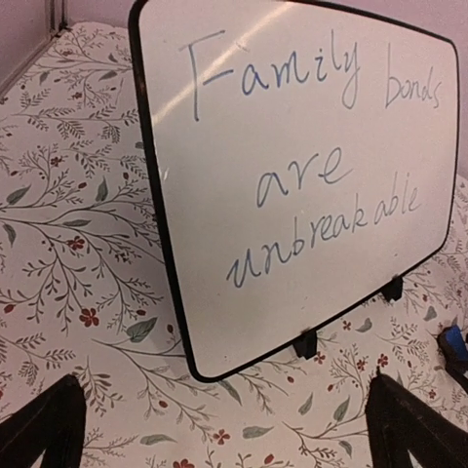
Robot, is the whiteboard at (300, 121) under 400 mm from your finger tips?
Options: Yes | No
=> Yes
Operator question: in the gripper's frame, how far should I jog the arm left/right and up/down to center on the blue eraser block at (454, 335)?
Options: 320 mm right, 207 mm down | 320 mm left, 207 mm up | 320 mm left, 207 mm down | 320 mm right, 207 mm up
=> 320 mm right, 207 mm down
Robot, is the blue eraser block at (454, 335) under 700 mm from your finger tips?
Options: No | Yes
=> Yes
